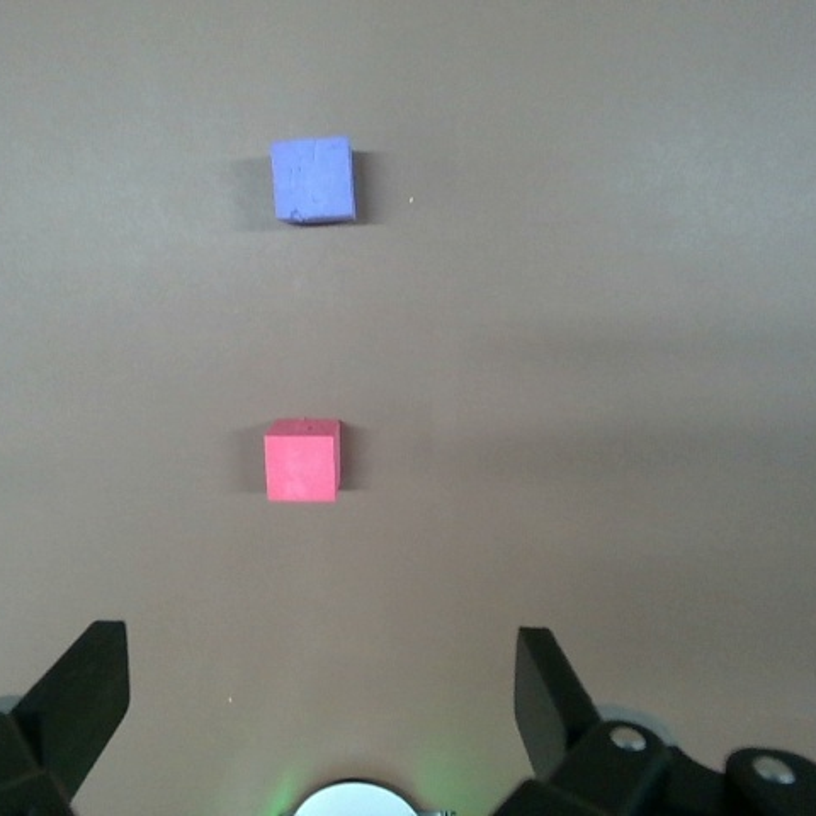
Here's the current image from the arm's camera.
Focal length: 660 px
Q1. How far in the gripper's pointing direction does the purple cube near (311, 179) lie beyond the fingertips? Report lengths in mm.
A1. About 366mm.

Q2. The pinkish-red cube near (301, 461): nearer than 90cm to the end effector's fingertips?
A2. Yep.

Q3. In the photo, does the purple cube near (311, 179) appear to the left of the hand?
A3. Yep.

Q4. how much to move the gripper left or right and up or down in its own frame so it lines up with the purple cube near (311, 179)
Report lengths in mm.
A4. Left: 31mm and up: 214mm.

